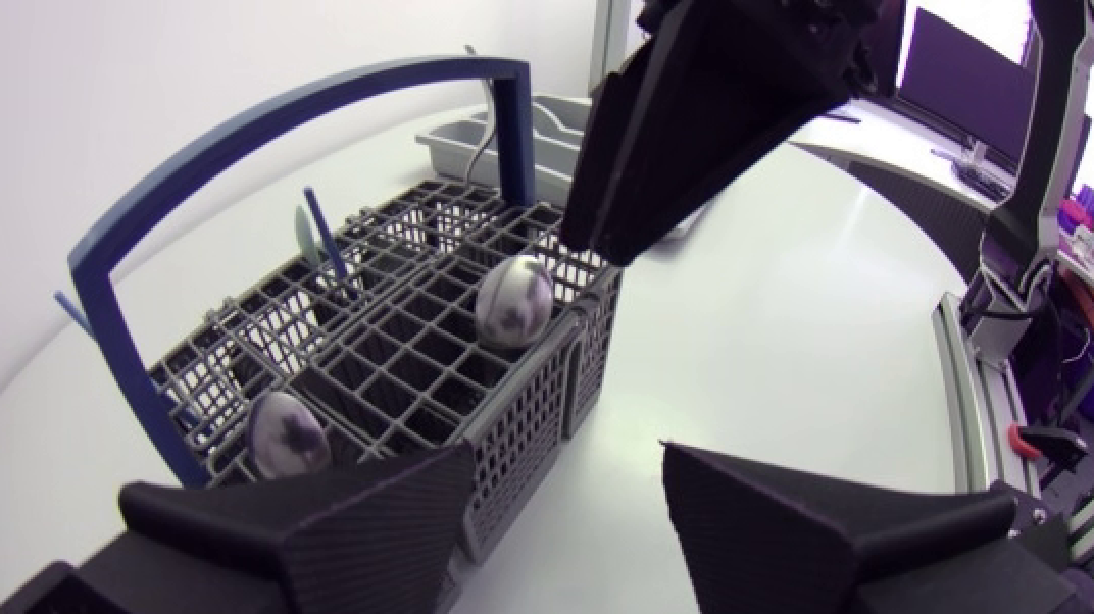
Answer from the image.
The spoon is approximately 30 mm in width.
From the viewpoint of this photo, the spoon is 170 mm away.
